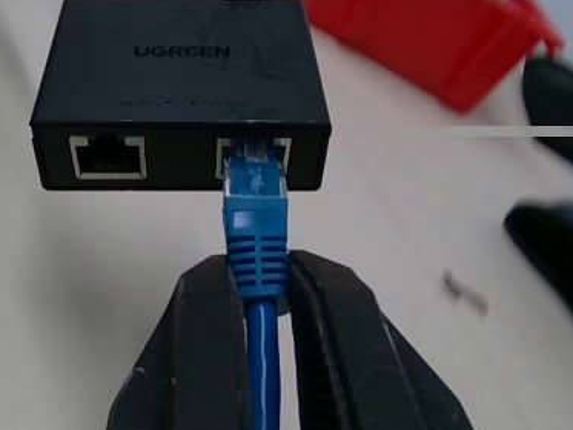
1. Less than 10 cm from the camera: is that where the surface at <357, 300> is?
yes
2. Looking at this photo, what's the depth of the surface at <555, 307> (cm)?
about 28.2 cm
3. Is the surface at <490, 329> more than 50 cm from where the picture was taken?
no
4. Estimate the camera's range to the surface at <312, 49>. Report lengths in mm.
about 132 mm
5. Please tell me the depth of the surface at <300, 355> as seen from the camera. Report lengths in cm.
about 8.4 cm
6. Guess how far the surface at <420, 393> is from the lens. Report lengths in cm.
about 6.9 cm
